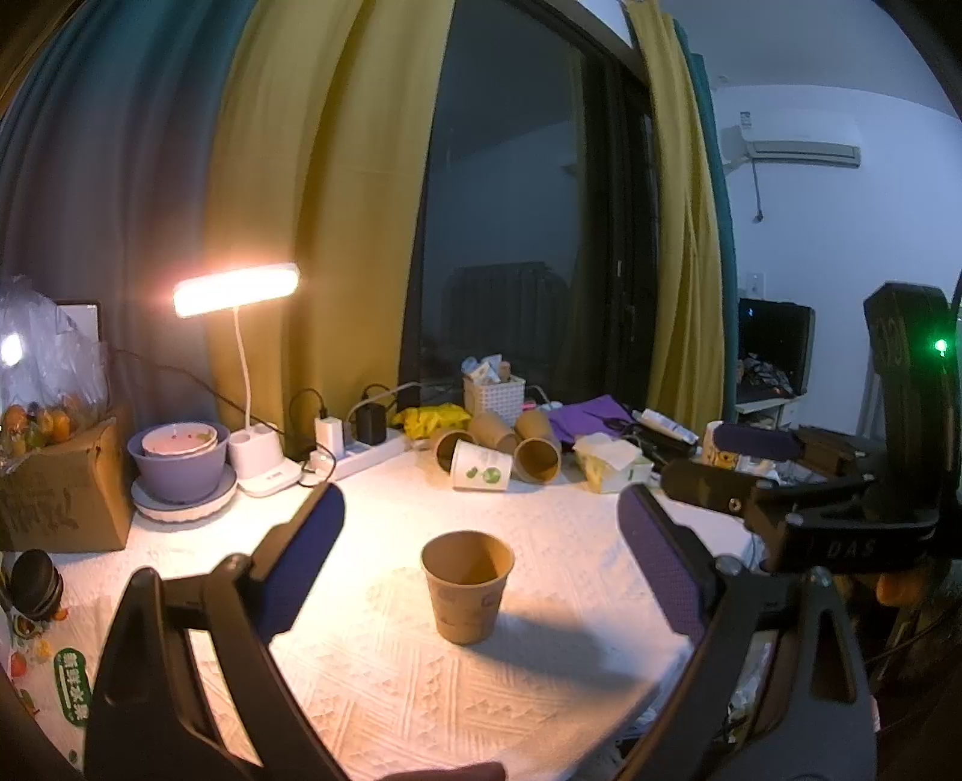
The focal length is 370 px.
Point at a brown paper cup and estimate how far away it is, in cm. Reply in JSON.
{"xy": [466, 565], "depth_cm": 29.2}
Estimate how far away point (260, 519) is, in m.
0.389
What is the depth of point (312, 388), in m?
0.539
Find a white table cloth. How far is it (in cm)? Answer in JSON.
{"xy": [582, 649], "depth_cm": 24.3}
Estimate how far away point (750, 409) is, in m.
1.084
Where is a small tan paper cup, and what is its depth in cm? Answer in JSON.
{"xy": [445, 437], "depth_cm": 57.4}
